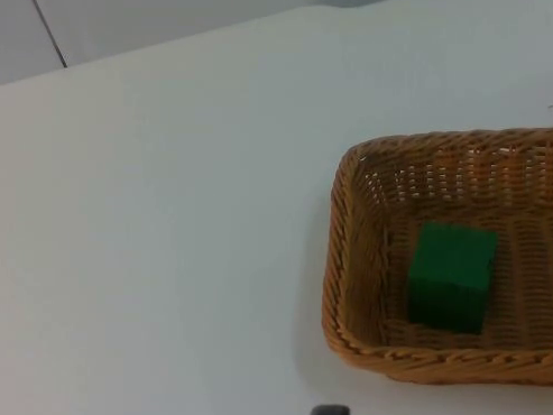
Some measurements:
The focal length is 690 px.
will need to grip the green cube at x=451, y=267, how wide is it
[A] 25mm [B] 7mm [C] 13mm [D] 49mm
[D]
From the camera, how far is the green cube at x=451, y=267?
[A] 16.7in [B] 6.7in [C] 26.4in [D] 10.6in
[A]
